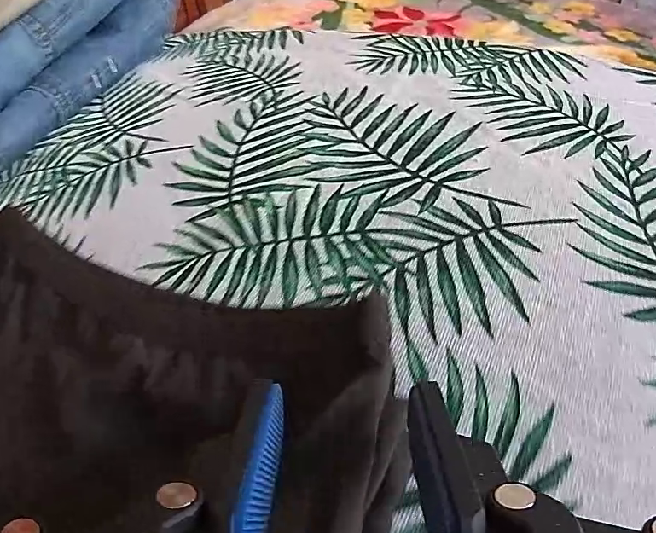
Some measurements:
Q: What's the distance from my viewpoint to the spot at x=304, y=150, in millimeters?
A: around 273 millimeters
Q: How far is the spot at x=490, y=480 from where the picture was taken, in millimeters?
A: around 83 millimeters
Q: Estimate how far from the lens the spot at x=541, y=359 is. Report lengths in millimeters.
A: around 170 millimeters
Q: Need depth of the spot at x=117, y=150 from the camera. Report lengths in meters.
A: around 0.300 meters
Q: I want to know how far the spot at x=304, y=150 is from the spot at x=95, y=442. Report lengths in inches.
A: around 6.9 inches
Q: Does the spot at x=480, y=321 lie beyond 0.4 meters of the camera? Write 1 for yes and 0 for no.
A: 0
